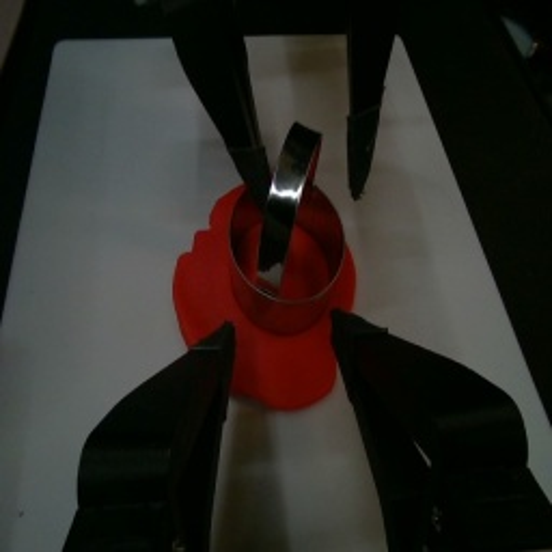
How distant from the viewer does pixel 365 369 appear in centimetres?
11.0

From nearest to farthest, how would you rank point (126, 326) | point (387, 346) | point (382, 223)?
point (387, 346)
point (126, 326)
point (382, 223)

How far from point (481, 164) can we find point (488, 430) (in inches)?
8.38

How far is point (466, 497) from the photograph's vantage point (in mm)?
68

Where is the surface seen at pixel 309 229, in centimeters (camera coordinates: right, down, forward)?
(1.9, -2.0, 18.5)

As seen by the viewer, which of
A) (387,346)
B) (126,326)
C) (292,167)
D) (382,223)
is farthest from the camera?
(382,223)

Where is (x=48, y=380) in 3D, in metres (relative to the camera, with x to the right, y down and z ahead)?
(-0.108, 0.037, 0.159)

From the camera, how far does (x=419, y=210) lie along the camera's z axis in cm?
21.7

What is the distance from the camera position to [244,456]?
0.154m

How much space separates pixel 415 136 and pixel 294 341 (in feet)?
0.507

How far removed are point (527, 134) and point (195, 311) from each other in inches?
10.49

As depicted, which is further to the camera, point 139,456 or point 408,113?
point 408,113

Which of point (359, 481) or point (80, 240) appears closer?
point (359, 481)

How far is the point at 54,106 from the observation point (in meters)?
0.222

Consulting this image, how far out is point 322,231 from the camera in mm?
180

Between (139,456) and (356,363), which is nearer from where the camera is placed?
(139,456)

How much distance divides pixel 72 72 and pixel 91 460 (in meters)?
0.238

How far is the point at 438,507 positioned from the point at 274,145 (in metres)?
0.188

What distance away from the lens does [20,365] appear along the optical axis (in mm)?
160

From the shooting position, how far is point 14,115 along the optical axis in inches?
8.51

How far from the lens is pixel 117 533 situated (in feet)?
0.217

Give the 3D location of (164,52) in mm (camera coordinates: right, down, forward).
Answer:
(-82, -126, 249)

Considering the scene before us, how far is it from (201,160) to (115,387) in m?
0.114
